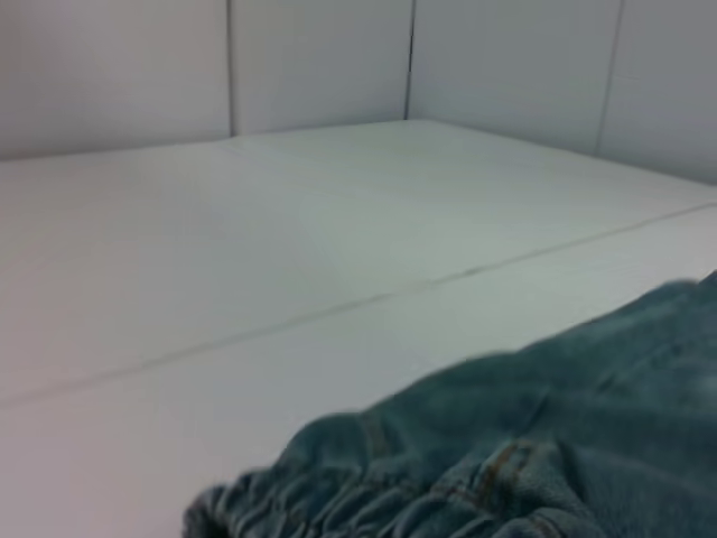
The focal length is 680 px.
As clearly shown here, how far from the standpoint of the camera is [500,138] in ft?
3.785

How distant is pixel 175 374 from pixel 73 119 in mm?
618

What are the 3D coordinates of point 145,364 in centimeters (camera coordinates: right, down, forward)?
(-12.6, 5.6, 41.9)

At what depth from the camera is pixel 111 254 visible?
1.919 ft

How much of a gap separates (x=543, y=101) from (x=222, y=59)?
1.655ft

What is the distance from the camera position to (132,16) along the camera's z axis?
2.970ft

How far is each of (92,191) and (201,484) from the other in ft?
1.724

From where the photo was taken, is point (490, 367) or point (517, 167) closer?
point (490, 367)

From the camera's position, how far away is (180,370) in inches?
16.33

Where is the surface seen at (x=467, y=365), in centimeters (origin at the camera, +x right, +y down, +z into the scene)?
(6.6, 5.3, 38.9)

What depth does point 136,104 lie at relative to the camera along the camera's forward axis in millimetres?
948

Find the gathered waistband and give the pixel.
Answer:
(371, 493)

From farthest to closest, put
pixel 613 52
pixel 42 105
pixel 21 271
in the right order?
pixel 613 52, pixel 42 105, pixel 21 271

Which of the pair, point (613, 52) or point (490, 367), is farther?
point (613, 52)

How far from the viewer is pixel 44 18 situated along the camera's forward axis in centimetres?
84.3

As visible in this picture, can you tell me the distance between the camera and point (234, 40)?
39.64 inches

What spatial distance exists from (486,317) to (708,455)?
0.654ft

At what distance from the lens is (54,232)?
2.069 feet
